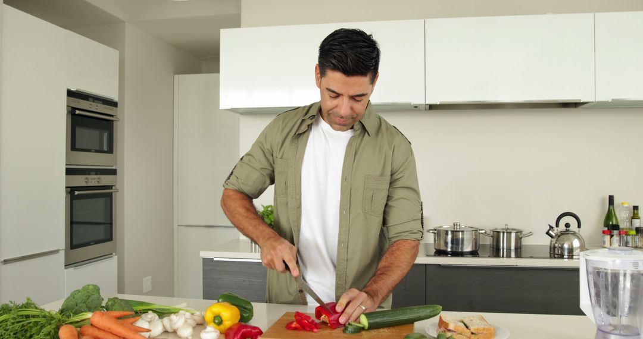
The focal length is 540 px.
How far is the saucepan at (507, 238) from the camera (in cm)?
327.3
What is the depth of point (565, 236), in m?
3.131
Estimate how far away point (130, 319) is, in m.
1.502
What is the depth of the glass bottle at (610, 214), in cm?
346.7
